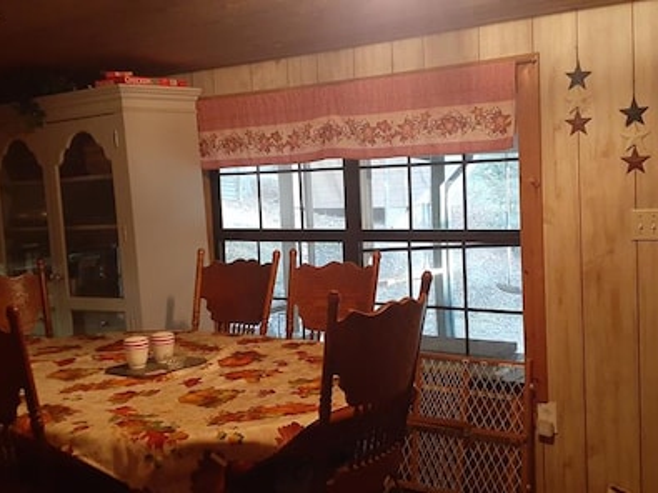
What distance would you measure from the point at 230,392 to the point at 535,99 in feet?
4.72

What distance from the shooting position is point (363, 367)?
1715 millimetres

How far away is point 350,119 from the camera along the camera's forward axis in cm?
298

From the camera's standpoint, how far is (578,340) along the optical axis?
2558 mm

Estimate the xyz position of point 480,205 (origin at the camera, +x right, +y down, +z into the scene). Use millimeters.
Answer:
(597, -161, 2945)

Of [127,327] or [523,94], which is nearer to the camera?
[523,94]

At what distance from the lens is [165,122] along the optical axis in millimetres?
3347

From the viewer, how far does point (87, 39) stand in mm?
2942

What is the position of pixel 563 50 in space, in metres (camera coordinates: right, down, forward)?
(0.78, -0.65, 2.48)

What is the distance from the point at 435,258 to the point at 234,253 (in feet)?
3.58

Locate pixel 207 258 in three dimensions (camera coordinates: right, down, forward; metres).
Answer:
(-0.59, 0.06, 3.64)

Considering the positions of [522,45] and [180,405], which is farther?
[522,45]

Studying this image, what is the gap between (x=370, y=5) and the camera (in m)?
2.45

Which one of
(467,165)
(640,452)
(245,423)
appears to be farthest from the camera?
(467,165)

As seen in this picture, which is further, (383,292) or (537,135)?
(383,292)

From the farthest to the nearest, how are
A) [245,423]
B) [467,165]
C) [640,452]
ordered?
1. [467,165]
2. [640,452]
3. [245,423]

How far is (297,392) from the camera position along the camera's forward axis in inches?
74.9

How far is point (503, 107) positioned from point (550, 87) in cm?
17

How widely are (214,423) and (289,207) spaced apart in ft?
6.30

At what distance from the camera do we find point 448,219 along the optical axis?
303 centimetres

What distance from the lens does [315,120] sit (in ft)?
10.1

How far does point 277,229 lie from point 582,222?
4.93 feet

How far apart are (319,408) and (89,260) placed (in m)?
2.19
